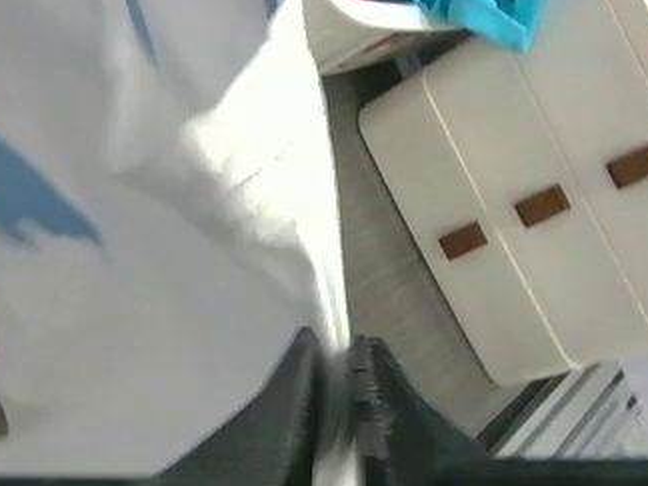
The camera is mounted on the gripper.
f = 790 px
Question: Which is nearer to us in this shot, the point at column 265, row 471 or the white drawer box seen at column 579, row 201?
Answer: point at column 265, row 471

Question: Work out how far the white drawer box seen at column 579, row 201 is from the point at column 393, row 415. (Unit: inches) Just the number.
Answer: 19

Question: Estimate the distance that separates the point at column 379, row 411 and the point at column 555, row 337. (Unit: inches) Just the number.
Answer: 21

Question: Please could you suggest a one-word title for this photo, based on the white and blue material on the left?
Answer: Fabric

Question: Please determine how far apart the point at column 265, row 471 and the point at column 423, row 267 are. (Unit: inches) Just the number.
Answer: 23

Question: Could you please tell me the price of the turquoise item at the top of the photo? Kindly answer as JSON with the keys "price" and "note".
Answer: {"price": null, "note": "Sorry, the price can't be told from this photo."}

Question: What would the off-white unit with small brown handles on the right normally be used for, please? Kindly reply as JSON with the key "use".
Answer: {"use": "storing and organizing things"}

